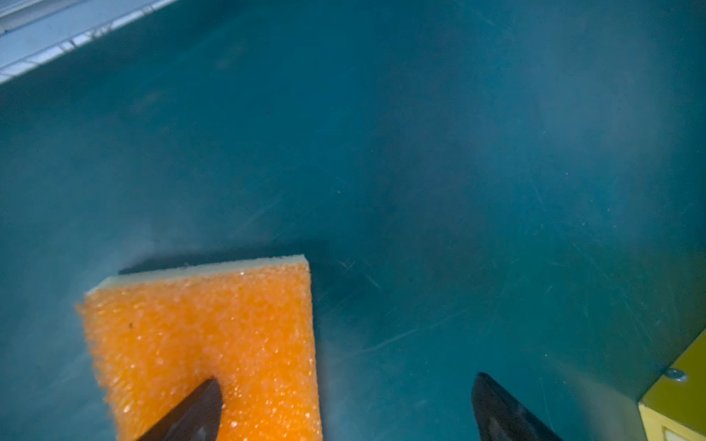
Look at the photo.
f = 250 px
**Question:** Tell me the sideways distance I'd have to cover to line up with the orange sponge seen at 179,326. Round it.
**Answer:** Left by 2 inches

